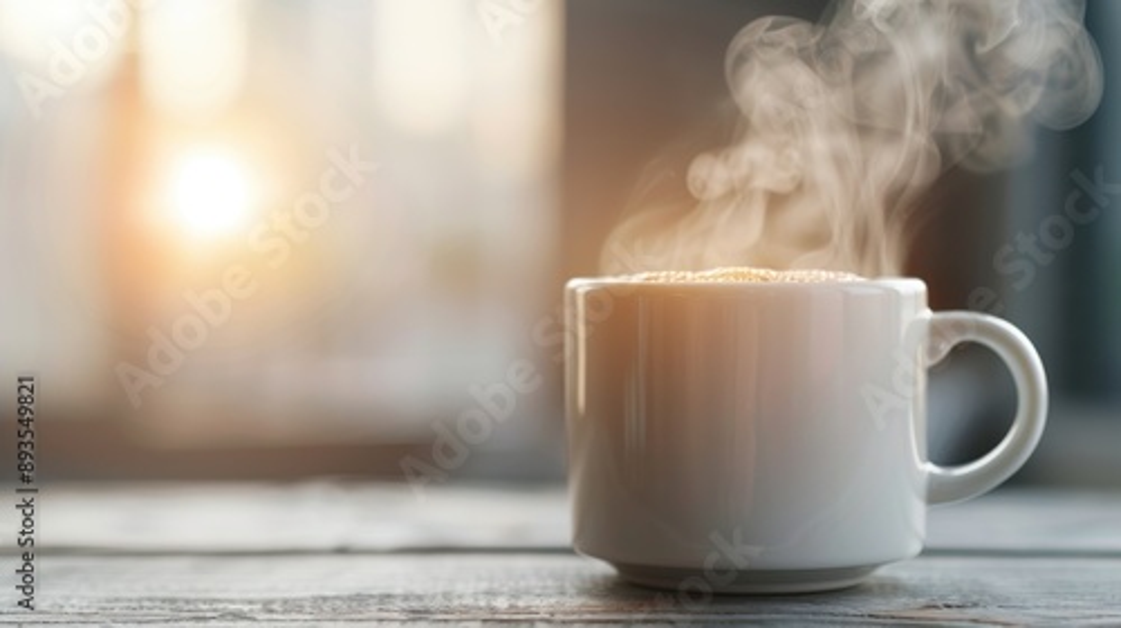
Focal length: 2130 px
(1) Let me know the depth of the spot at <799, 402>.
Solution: About 50.5 centimeters.
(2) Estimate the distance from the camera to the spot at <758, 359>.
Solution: About 50.3 centimeters.
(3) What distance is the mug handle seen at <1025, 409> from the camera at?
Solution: About 52.9 centimeters.
